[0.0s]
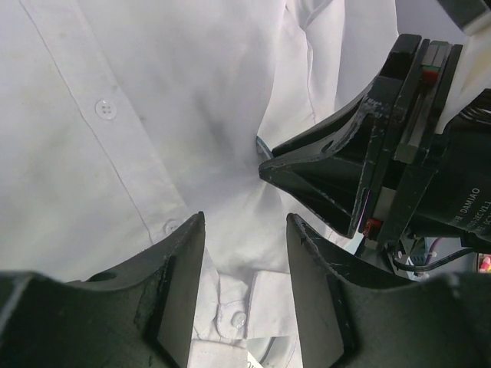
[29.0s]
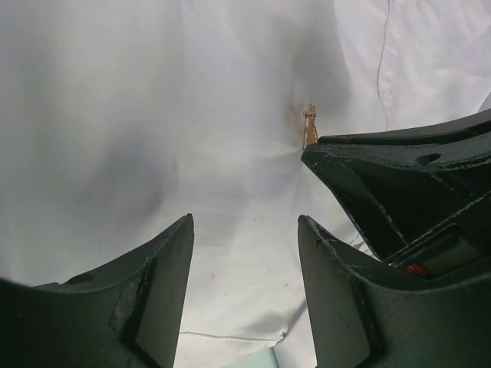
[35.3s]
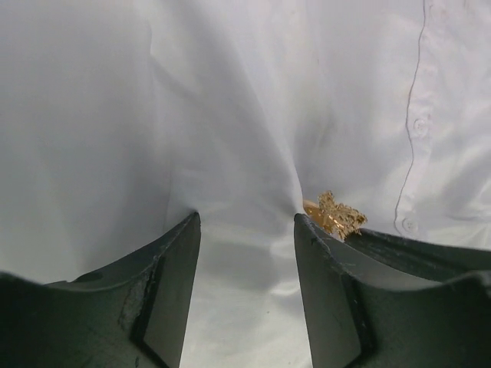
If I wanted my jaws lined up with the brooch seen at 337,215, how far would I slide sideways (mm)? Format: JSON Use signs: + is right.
{"right_mm": 48}

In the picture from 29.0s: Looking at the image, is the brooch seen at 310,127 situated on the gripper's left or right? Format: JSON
{"result": "right"}

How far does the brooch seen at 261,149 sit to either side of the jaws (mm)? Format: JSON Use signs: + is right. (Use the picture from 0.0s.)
{"right_mm": 12}

